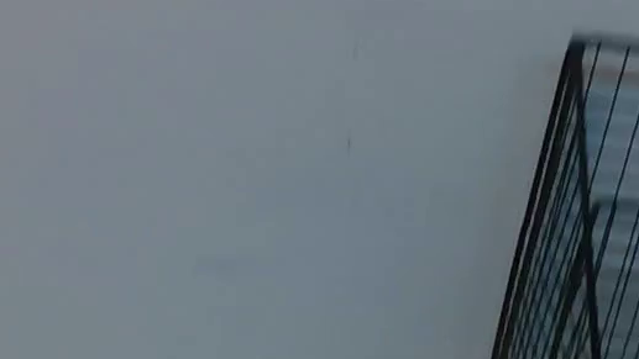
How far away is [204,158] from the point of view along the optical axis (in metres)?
0.528

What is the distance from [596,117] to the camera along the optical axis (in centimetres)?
51.1

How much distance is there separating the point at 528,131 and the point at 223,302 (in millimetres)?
174

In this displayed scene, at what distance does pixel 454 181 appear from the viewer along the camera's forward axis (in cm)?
52.8

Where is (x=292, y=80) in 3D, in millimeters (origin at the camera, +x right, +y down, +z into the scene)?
(-12, -45, 509)

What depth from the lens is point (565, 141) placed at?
19.13 inches

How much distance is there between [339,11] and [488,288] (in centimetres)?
16.1

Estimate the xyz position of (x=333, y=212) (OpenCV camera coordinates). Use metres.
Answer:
(0.007, 0.016, 0.538)

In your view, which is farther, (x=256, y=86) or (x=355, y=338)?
(x=355, y=338)

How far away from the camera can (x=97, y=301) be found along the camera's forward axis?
56.5 centimetres

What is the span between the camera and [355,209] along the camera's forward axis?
53.7 cm

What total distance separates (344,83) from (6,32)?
148 millimetres

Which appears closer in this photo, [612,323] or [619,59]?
[619,59]

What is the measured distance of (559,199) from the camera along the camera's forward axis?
1.580 feet

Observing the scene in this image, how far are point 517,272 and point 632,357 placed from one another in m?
0.089

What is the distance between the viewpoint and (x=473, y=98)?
1.670 ft

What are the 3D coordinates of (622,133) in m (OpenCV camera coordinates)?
(0.143, -0.022, 0.515)

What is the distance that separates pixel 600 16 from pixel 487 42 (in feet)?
0.170

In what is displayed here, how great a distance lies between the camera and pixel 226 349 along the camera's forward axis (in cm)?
57.5

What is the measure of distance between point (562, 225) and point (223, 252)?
0.554ft
